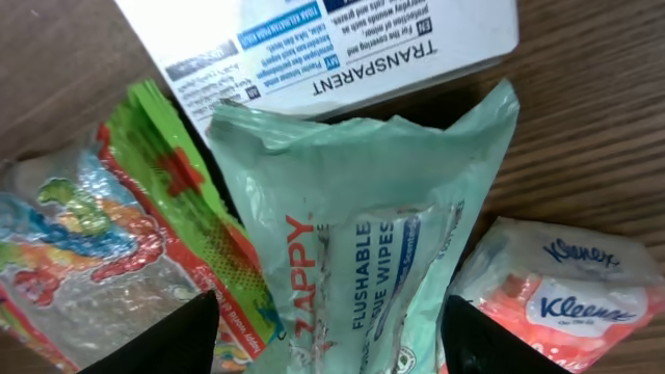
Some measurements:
Distance the end effector must still advance to come level with the white box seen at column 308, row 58? Tell me briefly. -> Roughly 0.012 m.
How far do the fingertips need to slide left or right to match up with the pale green plastic packet? Tell me briefly. -> 0.007 m right, more or less.
Tell me the up/down offset of the white box relative to the end effector's line of sight in the wrist image. Tell me briefly. -> 0.065 m up in the wrist view.
